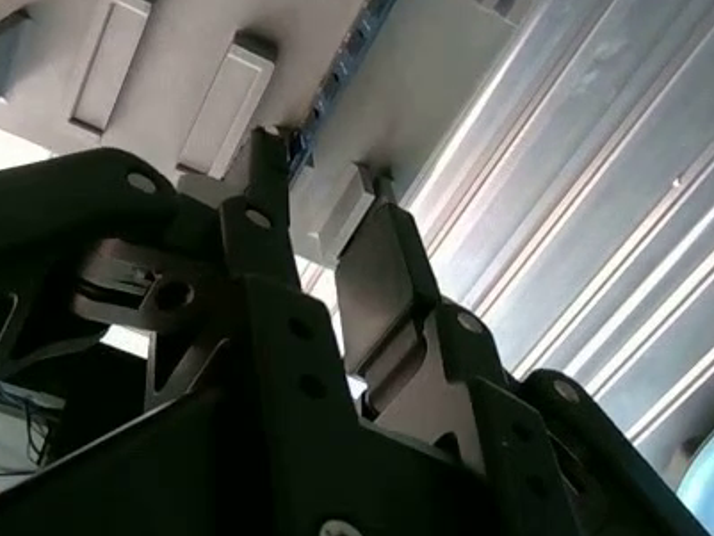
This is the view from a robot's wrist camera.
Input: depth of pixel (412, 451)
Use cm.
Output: 9.1
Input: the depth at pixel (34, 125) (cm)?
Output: 26.4
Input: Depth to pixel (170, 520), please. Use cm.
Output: 6.7
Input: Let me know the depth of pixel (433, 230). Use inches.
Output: 12.3
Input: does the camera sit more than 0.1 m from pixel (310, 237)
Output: Yes.
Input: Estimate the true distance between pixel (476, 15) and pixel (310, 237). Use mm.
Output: 109
